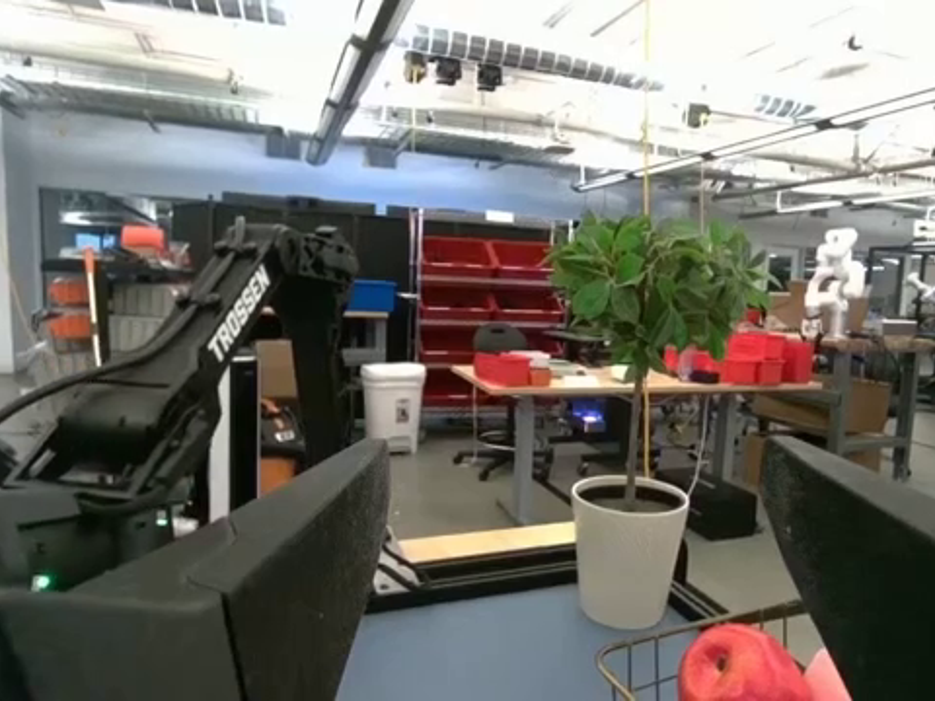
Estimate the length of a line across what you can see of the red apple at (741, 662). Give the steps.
Actual size ~ 6.9 cm
Opposite edges: (682, 662), (793, 662)
Apparent size = 793 - 682 = 111 px
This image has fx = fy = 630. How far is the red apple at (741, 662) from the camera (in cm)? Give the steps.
Distance = focal length * actual size / apparent size = 630 * 6.9 / 111 = 39.2 cm
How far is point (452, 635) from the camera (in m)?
0.645
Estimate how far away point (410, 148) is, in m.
5.117
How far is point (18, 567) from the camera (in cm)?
27.3
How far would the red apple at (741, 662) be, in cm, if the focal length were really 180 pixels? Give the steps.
Distance = focal length * actual size / apparent size = 180 * 6.9 / 111 = 11.2 cm
